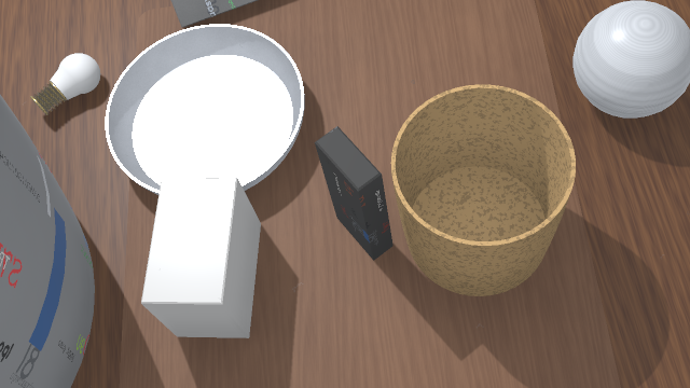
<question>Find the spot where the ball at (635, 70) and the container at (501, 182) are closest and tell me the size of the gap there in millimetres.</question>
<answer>45</answer>
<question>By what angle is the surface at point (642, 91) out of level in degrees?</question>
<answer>65</answer>
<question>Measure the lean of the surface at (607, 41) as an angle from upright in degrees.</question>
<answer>53</answer>
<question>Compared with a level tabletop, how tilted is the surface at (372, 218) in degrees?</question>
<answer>90</answer>
